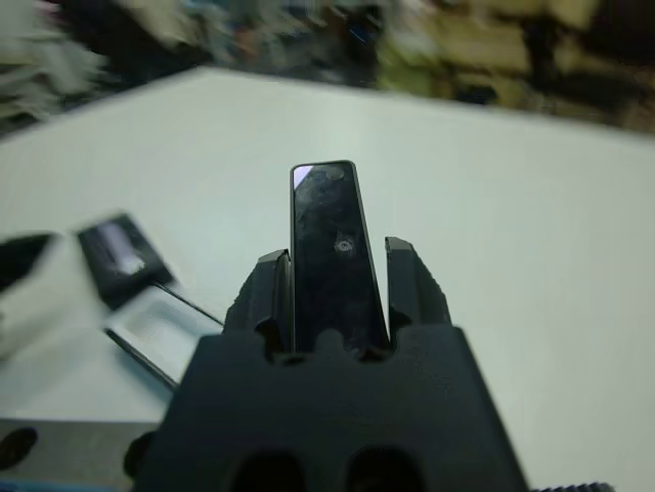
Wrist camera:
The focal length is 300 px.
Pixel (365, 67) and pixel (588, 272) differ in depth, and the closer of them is pixel (588, 272).
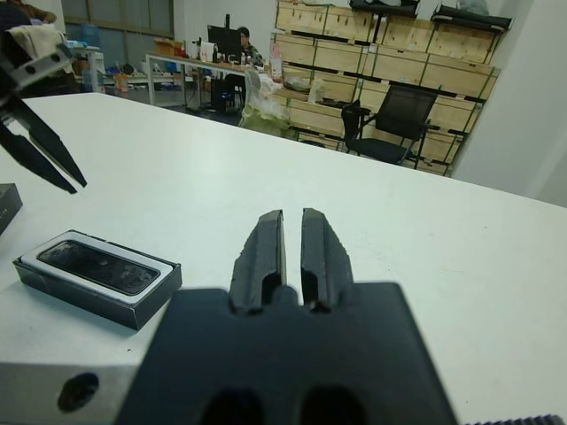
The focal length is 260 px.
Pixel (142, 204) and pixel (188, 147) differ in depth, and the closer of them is pixel (142, 204).
